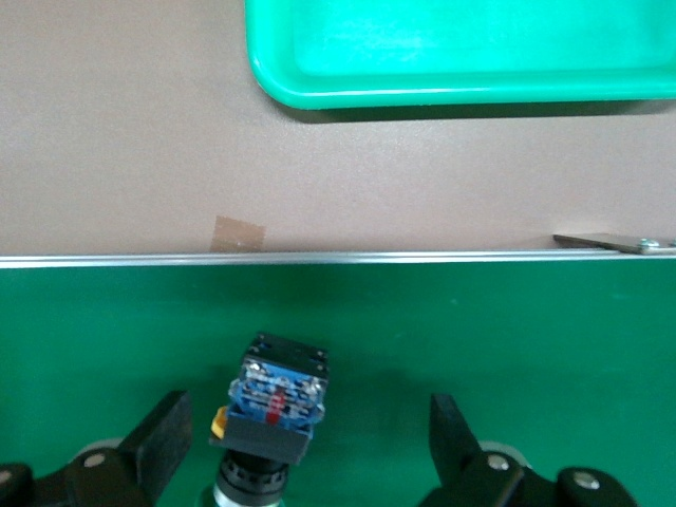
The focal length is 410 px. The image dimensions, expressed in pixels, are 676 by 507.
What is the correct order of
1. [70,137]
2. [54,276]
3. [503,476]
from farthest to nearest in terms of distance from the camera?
1. [70,137]
2. [54,276]
3. [503,476]

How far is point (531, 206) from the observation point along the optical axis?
0.24 meters

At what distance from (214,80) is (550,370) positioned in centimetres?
22.6

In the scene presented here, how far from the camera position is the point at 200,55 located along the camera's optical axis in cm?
22.5

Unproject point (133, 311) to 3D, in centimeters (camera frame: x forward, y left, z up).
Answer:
(17.4, 8.9, -2.4)

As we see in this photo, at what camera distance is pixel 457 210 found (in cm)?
23.9

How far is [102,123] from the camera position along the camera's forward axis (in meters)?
0.23

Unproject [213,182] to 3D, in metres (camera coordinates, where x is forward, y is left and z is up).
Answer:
(0.236, 0.073, 0.042)

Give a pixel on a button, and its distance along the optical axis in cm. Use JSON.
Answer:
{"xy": [273, 406], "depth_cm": 14.2}

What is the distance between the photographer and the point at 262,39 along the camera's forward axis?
0.20 meters

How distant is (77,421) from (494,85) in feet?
0.84

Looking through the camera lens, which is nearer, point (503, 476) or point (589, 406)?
point (503, 476)

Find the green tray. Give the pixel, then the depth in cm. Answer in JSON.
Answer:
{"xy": [454, 63], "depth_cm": 22.5}

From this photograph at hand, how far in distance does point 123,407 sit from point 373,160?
17.7 cm

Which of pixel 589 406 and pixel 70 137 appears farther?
pixel 70 137

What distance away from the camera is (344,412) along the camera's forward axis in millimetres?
181

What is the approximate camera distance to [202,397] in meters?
0.18

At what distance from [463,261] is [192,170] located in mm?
159

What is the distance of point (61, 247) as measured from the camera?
0.24 metres
